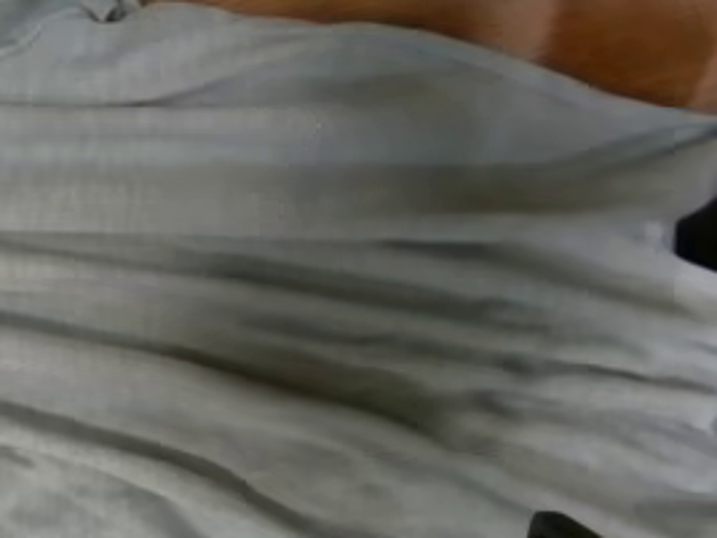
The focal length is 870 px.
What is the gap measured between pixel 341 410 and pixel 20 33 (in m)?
0.17

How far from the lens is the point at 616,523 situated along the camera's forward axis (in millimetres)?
407

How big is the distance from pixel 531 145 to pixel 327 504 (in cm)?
15.4

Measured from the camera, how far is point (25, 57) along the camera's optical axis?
0.803 ft

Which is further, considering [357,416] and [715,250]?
[715,250]

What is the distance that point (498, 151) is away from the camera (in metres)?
0.34

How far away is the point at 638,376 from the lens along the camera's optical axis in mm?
399

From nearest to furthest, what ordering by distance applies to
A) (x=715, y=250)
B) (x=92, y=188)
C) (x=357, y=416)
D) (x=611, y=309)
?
(x=92, y=188)
(x=357, y=416)
(x=715, y=250)
(x=611, y=309)

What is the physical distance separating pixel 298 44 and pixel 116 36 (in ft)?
0.21

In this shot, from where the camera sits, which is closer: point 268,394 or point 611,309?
point 268,394

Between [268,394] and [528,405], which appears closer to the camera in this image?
[268,394]

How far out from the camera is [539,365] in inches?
14.51

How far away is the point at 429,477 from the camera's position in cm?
35.1

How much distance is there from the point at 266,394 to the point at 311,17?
130 millimetres

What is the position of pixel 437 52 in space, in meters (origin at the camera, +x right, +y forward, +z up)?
(0.026, 0.319, 0.077)

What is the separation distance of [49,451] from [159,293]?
2.43 inches

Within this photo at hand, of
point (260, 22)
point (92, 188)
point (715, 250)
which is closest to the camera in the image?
point (92, 188)

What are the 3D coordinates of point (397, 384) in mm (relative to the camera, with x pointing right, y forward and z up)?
(13, 335, -43)

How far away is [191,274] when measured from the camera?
0.933 ft

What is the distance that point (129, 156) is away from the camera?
0.27 metres

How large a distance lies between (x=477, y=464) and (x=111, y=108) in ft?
0.66

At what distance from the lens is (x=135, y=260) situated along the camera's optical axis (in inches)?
10.77

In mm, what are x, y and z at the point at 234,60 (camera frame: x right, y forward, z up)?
(-41, 280, 68)
